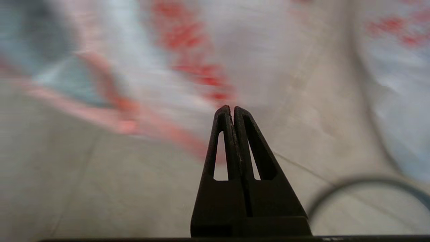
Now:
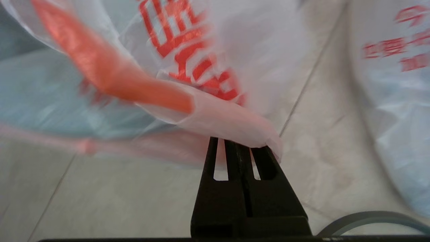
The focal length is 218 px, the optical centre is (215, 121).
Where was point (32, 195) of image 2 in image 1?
[67, 162]
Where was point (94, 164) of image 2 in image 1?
[118, 136]
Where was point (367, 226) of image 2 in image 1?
[361, 187]
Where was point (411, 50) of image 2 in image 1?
[410, 29]
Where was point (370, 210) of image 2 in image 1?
[364, 174]
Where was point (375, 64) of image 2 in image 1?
[377, 41]
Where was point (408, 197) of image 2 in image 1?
[399, 162]
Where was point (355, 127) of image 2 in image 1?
[357, 100]
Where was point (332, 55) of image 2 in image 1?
[338, 30]
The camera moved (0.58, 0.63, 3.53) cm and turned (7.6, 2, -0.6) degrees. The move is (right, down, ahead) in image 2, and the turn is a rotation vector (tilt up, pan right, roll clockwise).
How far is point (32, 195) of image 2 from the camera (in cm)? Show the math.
In image 1: (67, 162)
Lens distortion: small
Corrected for the turn = (67, 162) rotated by (-7.6, -2, 0.6) degrees = (50, 193)
Disparity in x = 50 − 32 = 18 px
Pixels from centre = 50 − 215 = -165 px
Depth = (focal length × move right − pixels from centre × move ahead) ÷ disparity = (218 × 0.58 − (-165) × 3.53) ÷ 18 = (126.44 − (-582.45)) ÷ 18 = 708.89 ÷ 18 = 39.4 cm
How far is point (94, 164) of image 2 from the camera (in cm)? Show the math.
In image 1: (118, 136)
Lens distortion: small
Corrected for the turn = (118, 136) rotated by (-7.6, -2, 0.6) degrees = (107, 165)
Disparity in x = 107 − 94 = 13 px
Pixels from centre = 107 − 215 = -108 px
Depth = (focal length × move right − pixels from centre × move ahead) ÷ disparity = (218 × 0.58 − (-108) × 3.53) ÷ 13 = (126.44 − (-381.24)) ÷ 13 = 507.68 ÷ 13 = 39.1 cm
